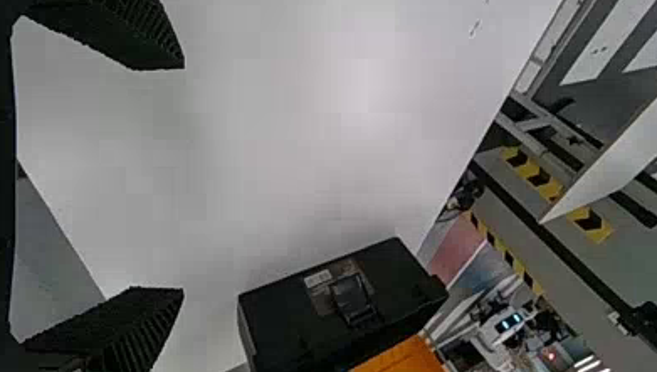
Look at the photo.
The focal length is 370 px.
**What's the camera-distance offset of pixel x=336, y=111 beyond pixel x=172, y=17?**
15.0 cm

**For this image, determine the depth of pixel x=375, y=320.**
59.2 cm

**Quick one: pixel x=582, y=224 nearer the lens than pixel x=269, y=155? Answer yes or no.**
no

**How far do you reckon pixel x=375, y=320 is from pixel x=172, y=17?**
51.3 cm

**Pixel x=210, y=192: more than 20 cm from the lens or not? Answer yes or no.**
yes

